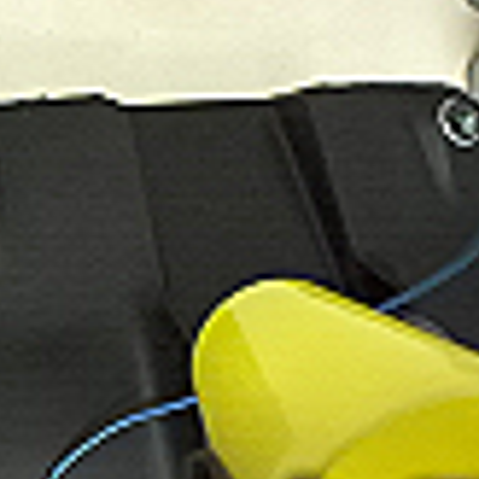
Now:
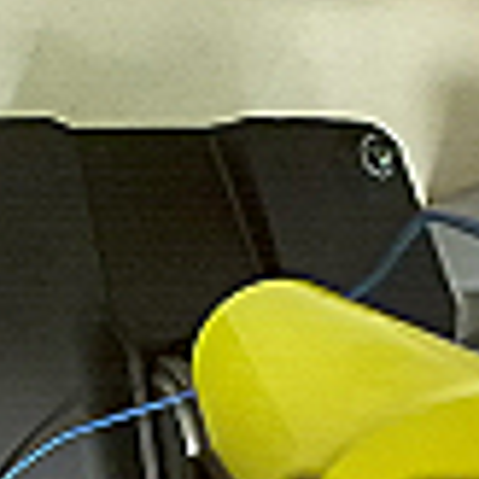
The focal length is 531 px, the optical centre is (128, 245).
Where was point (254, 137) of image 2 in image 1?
[317, 108]
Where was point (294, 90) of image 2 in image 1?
[361, 55]
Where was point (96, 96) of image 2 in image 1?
[149, 71]
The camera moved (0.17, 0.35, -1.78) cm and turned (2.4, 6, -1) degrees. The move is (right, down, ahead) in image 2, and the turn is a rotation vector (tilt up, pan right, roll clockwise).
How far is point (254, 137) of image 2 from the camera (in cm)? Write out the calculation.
In image 1: (317, 108)
Lens distortion: small
Corrected for the turn = (317, 108) rotated by (-2.4, -6, 1) degrees = (257, 138)
Parallax in x = 257 - 254 = 3 px, too small to triangulate
Depth by eye ≈ 58.2 cm
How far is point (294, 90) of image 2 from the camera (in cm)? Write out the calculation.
In image 1: (361, 55)
Lens distortion: small
Corrected for the turn = (361, 55) rotated by (-2.4, -6, 1) degrees = (298, 90)
Parallax in x = 298 - 294 = 4 px, too small to triangulate
Depth by eye ≈ 99.2 cm
